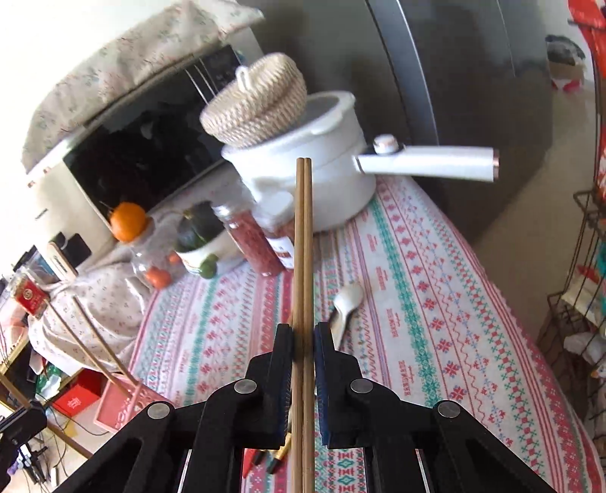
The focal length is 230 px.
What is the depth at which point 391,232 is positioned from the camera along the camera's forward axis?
1.363 feet

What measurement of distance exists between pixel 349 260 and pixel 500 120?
580 mm

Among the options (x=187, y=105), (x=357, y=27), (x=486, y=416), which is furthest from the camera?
(x=187, y=105)

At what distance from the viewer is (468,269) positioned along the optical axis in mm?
311

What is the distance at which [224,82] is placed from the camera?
51.0 cm

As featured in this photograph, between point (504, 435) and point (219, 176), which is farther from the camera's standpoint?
point (219, 176)

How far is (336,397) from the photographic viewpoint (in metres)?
0.076

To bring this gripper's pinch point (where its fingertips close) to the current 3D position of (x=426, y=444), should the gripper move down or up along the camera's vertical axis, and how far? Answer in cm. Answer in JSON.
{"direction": "down", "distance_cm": 1.7}

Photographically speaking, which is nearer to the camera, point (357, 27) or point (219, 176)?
point (357, 27)

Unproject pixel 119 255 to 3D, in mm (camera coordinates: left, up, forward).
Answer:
(471, 1, 599)

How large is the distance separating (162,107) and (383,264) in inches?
21.20

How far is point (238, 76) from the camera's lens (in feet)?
1.214

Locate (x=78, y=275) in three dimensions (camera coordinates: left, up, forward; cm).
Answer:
(60.0, -5.3, 56.4)

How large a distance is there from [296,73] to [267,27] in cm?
42.4

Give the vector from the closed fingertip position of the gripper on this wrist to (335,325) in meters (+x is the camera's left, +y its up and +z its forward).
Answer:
(-0.037, -0.050, 0.207)

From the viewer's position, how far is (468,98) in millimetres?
440

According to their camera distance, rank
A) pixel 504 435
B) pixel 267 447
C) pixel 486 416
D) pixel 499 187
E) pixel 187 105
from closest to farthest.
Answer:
1. pixel 267 447
2. pixel 504 435
3. pixel 486 416
4. pixel 187 105
5. pixel 499 187

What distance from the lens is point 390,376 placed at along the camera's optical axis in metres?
0.264

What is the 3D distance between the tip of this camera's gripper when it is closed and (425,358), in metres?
0.196

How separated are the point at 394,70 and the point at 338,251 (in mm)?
353

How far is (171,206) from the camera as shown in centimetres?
60.0

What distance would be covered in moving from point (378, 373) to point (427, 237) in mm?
207

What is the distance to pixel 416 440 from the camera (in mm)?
62

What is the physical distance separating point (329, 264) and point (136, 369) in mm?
387

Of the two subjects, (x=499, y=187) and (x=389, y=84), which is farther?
(x=499, y=187)

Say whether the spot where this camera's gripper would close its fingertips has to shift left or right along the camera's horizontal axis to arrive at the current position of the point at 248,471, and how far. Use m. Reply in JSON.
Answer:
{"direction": "left", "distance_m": 0.062}

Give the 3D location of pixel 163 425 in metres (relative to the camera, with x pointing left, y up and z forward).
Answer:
(0.037, -0.044, 0.056)
